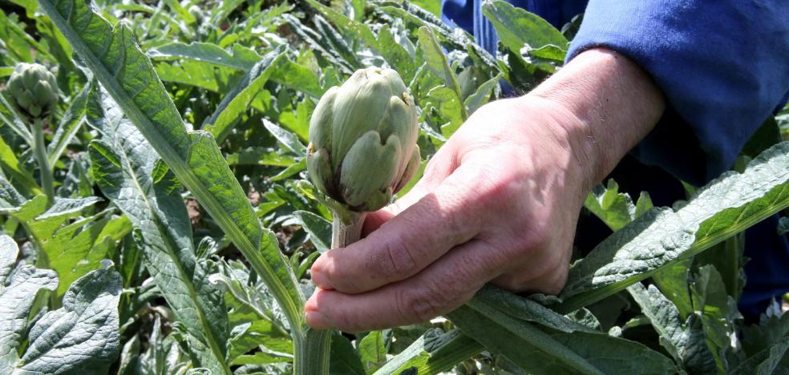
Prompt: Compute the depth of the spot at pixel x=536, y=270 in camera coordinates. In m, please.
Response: 0.691 m

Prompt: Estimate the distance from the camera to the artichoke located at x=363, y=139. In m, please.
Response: 0.609 m

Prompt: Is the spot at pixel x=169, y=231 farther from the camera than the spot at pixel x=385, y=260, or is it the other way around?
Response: The spot at pixel x=169, y=231

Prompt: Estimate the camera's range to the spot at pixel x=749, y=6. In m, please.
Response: 0.830 m

